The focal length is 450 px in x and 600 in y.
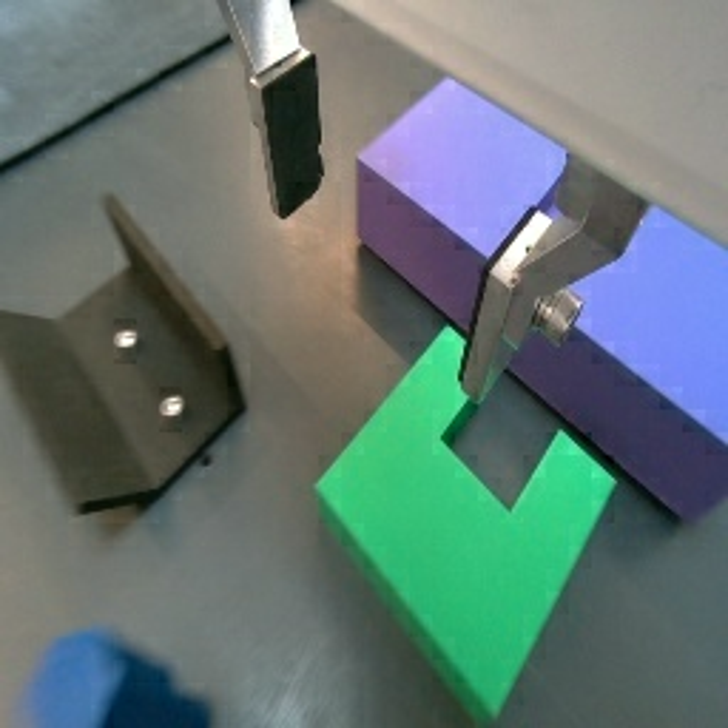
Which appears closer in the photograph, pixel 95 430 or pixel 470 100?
pixel 95 430

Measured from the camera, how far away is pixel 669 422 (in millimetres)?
201

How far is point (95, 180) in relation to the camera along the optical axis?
344 millimetres

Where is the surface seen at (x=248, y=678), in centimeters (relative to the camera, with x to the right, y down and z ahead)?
(-4.8, 10.5, 19.6)

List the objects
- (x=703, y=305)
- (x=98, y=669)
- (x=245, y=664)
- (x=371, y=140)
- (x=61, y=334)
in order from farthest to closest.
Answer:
(x=371, y=140)
(x=61, y=334)
(x=703, y=305)
(x=245, y=664)
(x=98, y=669)

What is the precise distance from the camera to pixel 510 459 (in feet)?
0.80

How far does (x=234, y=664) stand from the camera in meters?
0.20

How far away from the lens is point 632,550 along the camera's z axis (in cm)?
22.2

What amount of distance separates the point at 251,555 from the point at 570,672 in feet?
0.50

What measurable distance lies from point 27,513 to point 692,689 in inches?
12.83

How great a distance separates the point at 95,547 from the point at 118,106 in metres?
0.30

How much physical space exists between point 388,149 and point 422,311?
7.9 centimetres

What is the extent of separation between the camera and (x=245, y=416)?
25.4 centimetres

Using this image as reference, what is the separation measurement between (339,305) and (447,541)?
139 mm

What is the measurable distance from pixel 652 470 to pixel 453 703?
5.17 inches

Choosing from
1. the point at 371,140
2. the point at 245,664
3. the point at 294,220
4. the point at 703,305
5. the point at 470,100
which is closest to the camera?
the point at 245,664

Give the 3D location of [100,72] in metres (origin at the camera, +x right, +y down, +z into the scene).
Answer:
(-0.217, -0.186, 0.374)

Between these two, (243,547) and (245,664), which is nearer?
(245,664)

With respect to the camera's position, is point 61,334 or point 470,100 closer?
point 61,334

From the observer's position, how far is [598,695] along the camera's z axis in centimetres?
19.4

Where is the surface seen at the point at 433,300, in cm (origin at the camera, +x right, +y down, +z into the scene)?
(5.0, -3.0, 28.3)

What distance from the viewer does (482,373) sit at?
0.424 feet

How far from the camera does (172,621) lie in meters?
0.21
